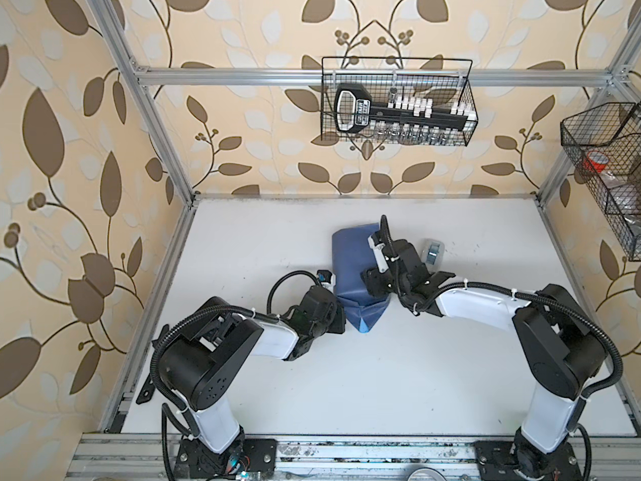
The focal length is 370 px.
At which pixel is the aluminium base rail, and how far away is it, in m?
(92, 459), 0.771 m
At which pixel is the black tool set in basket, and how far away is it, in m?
(401, 118), 0.865 m
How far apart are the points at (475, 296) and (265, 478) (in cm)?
54.2
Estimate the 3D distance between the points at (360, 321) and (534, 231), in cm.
62.3
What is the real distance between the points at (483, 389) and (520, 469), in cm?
16.2
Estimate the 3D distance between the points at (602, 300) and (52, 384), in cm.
128.5
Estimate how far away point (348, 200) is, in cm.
124.0
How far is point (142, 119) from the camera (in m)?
1.011
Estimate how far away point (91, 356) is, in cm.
81.4
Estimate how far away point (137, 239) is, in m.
0.996
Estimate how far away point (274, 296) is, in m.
0.867
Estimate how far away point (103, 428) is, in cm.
84.6
